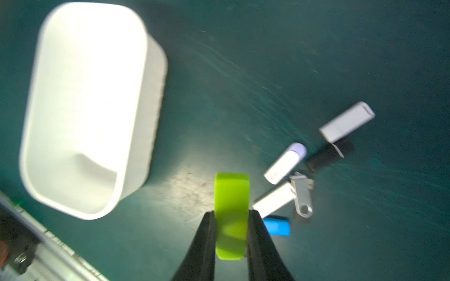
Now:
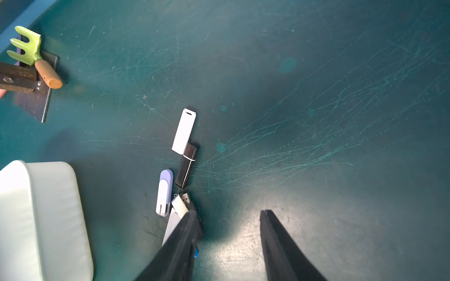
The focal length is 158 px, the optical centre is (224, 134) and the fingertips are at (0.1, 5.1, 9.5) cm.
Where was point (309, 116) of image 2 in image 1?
out of view
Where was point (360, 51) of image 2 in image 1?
out of view
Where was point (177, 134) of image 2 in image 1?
[336, 120]
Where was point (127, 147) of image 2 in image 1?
[257, 89]
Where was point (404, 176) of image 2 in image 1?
out of view
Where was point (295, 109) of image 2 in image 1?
out of view
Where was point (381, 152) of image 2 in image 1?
out of view
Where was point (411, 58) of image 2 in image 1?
out of view
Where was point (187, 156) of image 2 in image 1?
[339, 149]
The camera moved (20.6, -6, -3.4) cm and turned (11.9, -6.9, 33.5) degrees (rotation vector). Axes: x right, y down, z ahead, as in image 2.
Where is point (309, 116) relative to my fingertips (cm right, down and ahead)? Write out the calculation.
Match in image 1: out of view, so can't triangulate
Depth by eye ≈ 16.8 cm
Right of the camera = (x − centre x) × depth ÷ focal length = (309 − 224) × 16.8 ÷ 158 = 9.0 cm
Down from the camera = (y − centre y) × depth ÷ focal length = (116 − 134) × 16.8 ÷ 158 = -1.9 cm
Offset = (right, down, depth) − fingertips = (9.0, -1.9, 16.8) − (0.1, 5.1, 9.5) = (8.9, -7.0, 7.3) cm
Is that point where the fingertips would close? no
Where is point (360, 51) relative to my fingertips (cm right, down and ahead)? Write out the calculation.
Match in image 1: out of view, so can't triangulate
Depth by eye ≈ 15.4 cm
Right of the camera ≈ 13.3 cm
Down from the camera ≈ -7.5 cm
Offset = (right, down, depth) − fingertips = (13.3, -7.5, 15.4) − (0.1, 5.1, 9.5) = (13.2, -12.6, 5.9) cm
Is that point where the fingertips would close? no
